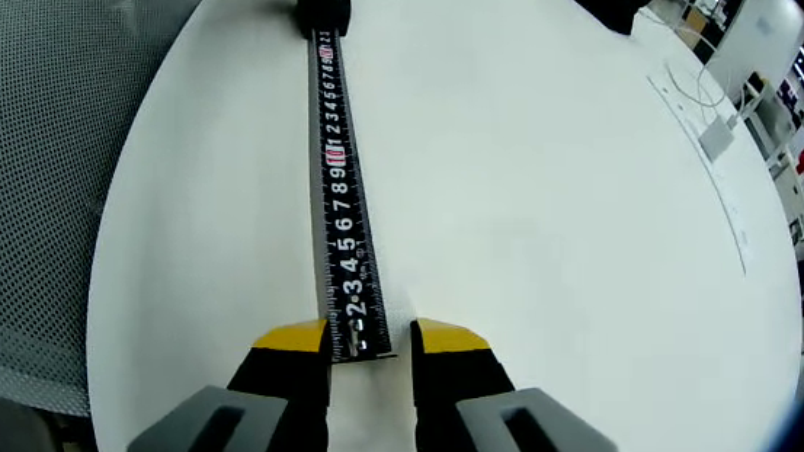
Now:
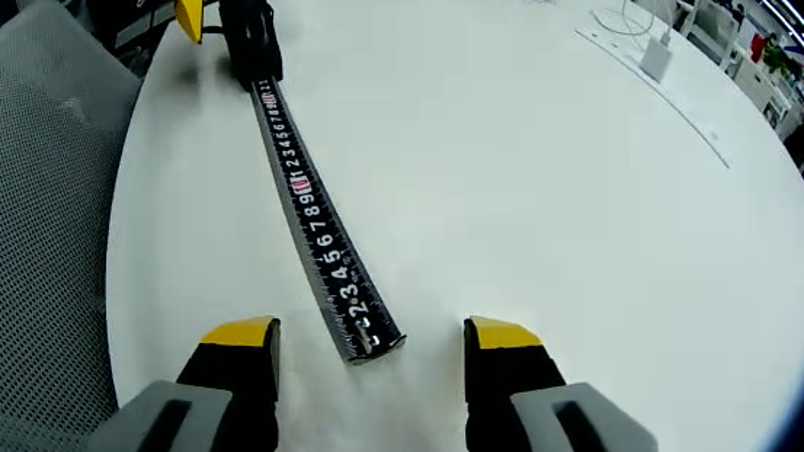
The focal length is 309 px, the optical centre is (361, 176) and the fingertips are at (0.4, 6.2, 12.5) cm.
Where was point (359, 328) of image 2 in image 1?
[351, 329]
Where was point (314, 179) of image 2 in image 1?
[351, 153]
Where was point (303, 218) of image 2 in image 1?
[328, 194]
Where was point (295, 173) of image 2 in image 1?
[333, 141]
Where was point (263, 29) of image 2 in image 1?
out of view
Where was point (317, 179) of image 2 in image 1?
[354, 154]
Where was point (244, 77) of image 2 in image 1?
[306, 23]
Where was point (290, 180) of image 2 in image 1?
[325, 147]
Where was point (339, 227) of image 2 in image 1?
[363, 214]
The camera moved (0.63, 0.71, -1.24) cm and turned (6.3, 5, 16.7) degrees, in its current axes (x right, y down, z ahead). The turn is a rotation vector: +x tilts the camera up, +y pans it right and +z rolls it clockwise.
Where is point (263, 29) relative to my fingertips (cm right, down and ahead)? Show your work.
Match in image 1: out of view, so can't triangulate
Estimated depth ≈ 23.4 cm
Right of the camera ≈ -8.4 cm
Down from the camera ≈ -12.6 cm
From the fingertips = (right, down, depth) − fingertips = (-8.4, -12.6, 23.4) − (0.4, 6.2, 12.5) = (-8.8, -18.8, 10.9) cm
Between the fingers? no
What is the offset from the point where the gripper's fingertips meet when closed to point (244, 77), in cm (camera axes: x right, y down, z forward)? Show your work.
Match in image 1: (306, 23)
Lens distortion: too large to triangulate
Estimated depth ≈ 25.5 cm
Right of the camera ≈ -10.5 cm
Down from the camera ≈ -8.9 cm
From the fingertips = (right, down, depth) − fingertips = (-10.5, -8.9, 25.5) − (0.4, 6.2, 12.5) = (-10.9, -15.1, 13.0) cm
Between the fingers? no
